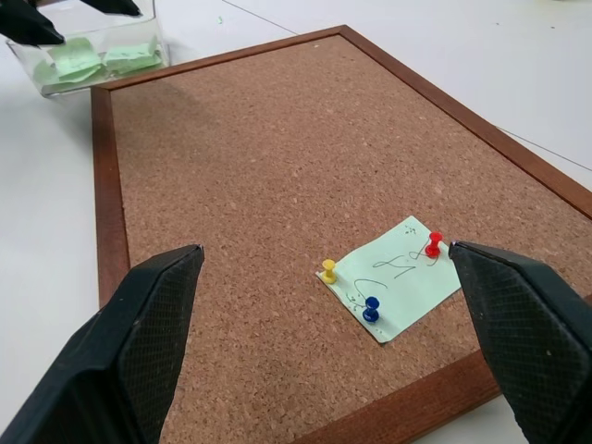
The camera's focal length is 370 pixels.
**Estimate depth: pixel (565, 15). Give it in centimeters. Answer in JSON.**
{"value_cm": 43.0}

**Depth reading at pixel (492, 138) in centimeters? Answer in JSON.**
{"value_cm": 26.5}

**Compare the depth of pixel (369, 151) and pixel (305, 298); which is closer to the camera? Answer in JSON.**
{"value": "pixel (305, 298)"}

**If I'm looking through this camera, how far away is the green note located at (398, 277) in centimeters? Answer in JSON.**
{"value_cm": 19.4}

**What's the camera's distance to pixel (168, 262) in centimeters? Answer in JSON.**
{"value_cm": 8.3}

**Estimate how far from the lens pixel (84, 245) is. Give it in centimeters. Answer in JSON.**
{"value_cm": 23.3}

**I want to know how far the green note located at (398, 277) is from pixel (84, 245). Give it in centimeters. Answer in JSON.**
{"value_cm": 19.5}

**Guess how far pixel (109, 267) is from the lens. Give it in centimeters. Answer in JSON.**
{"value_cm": 21.0}

